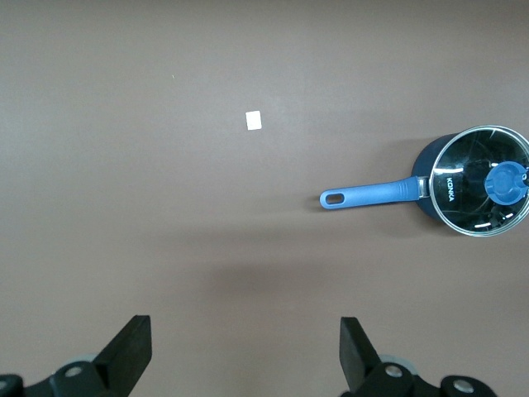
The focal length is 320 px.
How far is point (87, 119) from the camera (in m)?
0.564
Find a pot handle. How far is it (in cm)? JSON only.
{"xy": [405, 189], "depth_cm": 49.1}
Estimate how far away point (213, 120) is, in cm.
56.3
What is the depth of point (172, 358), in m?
0.612
